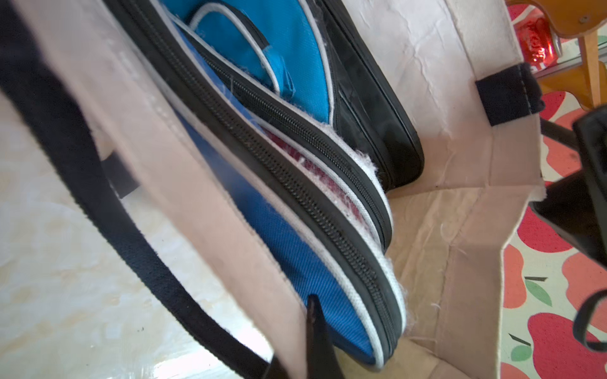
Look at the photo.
Report the point-to-point distance between the surface at <456, 142> and the surface at <69, 246>. (in cm) Return JSON.
=> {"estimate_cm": 41.8}
How far is the surface at <483, 70> away from the surface at <427, 72>? (in cm) Return JSON.
=> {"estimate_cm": 5.1}
Tell me whether the surface at <524, 53> is closer to the camera than the surface at <481, 61>. Return JSON.
=> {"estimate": false}
What's the extra depth of the surface at <456, 142> beyond the surface at <76, 349>? (in cm) Return JSON.
=> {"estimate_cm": 6.6}
Distance of the surface at <69, 246> from the lens? (in cm) Return JSON.
=> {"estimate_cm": 19.4}
What distance separates the surface at <427, 72> from the camera? (in cm) Return JSON.
=> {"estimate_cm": 22.5}
how far away is the surface at <483, 70> from the camera in this shot
(in cm) Return JSON.
=> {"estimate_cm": 21.3}
Find the distance between the surface at <524, 53> and the surface at <76, 349>. (in cm) Return JSON.
=> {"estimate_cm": 55.2}
